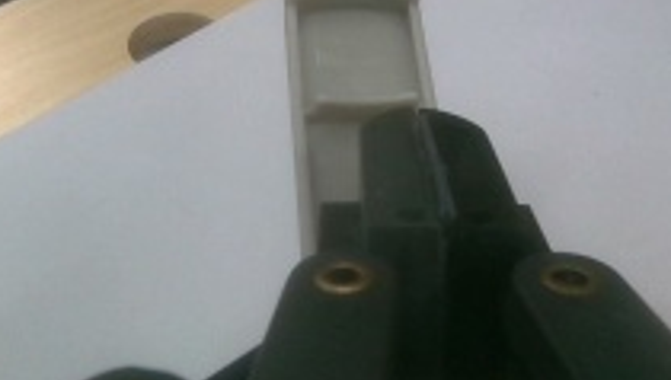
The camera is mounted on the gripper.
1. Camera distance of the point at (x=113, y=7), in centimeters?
36.5 cm
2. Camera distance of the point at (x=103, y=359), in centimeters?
22.5 cm
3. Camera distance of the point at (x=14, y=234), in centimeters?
24.9 cm
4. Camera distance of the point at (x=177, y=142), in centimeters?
28.3 cm
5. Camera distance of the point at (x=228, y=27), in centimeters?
33.0 cm
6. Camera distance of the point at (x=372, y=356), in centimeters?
6.3 cm
